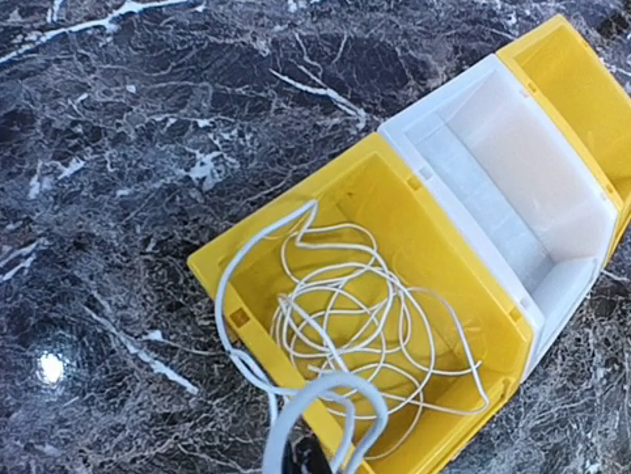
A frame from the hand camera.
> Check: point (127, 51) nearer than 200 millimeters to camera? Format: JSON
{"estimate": false}
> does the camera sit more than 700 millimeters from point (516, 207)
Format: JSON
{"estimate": false}
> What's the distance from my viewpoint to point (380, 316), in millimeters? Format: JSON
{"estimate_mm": 283}
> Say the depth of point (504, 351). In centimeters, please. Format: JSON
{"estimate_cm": 23.6}
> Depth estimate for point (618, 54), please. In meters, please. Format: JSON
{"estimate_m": 0.458}
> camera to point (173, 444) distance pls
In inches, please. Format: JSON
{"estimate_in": 9.2}
